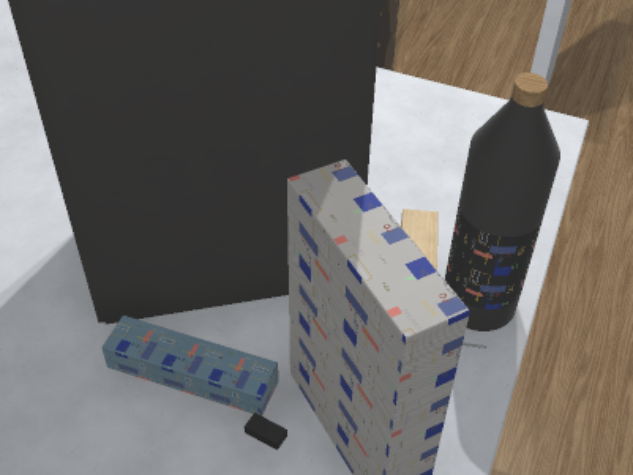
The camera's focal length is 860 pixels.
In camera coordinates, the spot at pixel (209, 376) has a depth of thirty-five inches.
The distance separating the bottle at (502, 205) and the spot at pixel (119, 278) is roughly sixteen inches.
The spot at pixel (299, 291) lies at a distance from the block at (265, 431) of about six inches.
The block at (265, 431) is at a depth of thirty-four inches.
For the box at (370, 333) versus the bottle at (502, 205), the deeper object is the bottle.
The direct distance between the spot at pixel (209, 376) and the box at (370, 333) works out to eleven inches.
